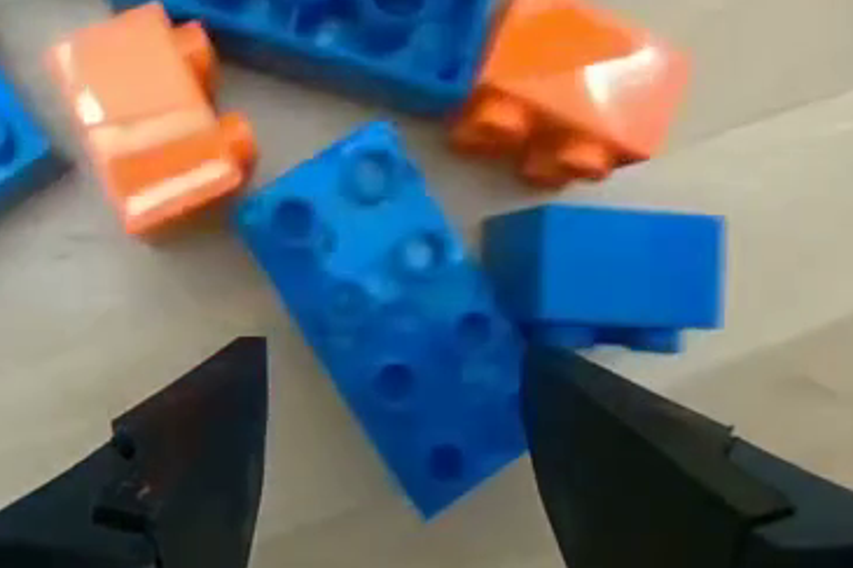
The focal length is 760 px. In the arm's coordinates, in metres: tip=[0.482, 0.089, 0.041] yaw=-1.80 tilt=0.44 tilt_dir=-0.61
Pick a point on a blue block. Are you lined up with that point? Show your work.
Blue block: pixel (347, 232)
Where the gripper would land: (358, 369)
Gap right in the image ~ -0.002 m
Gap up in the image ~ 0.024 m
Image right, in the arm's axes = (cos(yaw), sin(yaw)) = (cos(-1.80), sin(-1.80)) = (-0.227, -0.974)
Image up, in the arm's axes = (-sin(yaw), cos(yaw)) = (0.974, -0.227)
Move = gap right * image right + gap up * image up = -0.002 * (-0.227, -0.974) + 0.024 * (0.974, -0.227) = (0.024, -0.004) m
New position = tip + move = (0.482, 0.089) + (0.024, -0.004) = (0.506, 0.085) m
Distance to move = sqrt(0.024**2 + (-0.004)**2) = 0.024 m
Lined up (within 0.02 m)? 0.024 >= 0.02, so no
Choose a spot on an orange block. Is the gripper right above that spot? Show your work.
Orange block: pixel (580, 87)
Where the gripper would land: (358, 369)
Gap right in the image ~ 0.035 m
Gap up in the image ~ 0.047 m
Image right, in the arm's axes = (cos(yaw), sin(yaw)) = (cos(-1.80), sin(-1.80)) = (-0.227, -0.974)
Image up, in the arm's axes = (-sin(yaw), cos(yaw)) = (0.974, -0.227)
Move = gap right * image right + gap up * image up = 0.035 * (-0.227, -0.974) + 0.047 * (0.974, -0.227) = (0.038, -0.045) m
New position = tip + move = (0.482, 0.089) + (0.038, -0.045) = (0.520, 0.044) m
Distance to move = sqrt(0.038**2 + (-0.045)**2) = 0.059 m
Lined up (within 0.02 m)? 0.059 >= 0.02, so no
